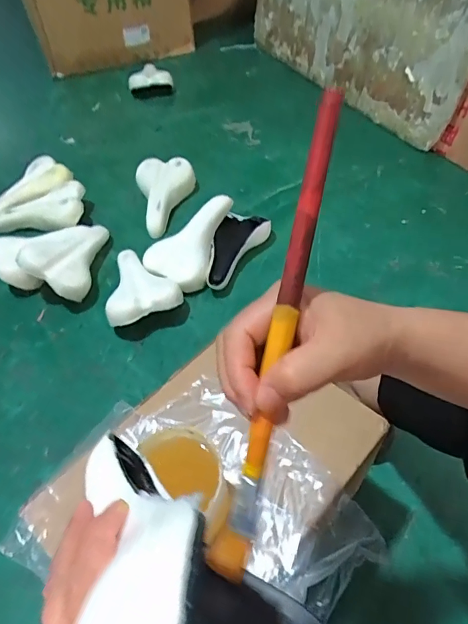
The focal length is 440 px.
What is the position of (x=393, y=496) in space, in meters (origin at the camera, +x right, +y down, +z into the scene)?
(0.255, 0.294, 0.697)

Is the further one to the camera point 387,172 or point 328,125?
point 387,172

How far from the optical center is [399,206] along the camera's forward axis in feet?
3.752

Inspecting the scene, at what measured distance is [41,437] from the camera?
785mm

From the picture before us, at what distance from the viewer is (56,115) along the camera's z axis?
4.738ft

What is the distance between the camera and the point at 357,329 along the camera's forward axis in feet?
0.818

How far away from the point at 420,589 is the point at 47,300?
88.1 cm

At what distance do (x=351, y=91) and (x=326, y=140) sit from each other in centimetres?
148.1

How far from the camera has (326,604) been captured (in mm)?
409

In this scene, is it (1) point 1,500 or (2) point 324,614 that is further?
(1) point 1,500

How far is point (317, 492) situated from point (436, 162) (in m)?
1.194

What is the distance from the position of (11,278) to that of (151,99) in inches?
34.19

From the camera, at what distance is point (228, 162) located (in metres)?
1.335

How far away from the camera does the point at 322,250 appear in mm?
1029

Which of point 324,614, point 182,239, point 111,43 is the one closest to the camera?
point 324,614

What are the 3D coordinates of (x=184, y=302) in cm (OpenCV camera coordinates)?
(-10.9, -2.1, 96.1)

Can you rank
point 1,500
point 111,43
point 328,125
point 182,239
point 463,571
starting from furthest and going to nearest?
1. point 111,43
2. point 182,239
3. point 1,500
4. point 463,571
5. point 328,125

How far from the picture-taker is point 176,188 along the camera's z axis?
1.135 m

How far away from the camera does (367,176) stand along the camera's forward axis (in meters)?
1.220

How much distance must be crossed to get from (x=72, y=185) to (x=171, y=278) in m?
0.403

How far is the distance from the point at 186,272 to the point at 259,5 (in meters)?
1.172

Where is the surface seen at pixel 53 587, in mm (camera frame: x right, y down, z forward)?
(-97, 148, 234)

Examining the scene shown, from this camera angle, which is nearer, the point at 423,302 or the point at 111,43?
the point at 423,302
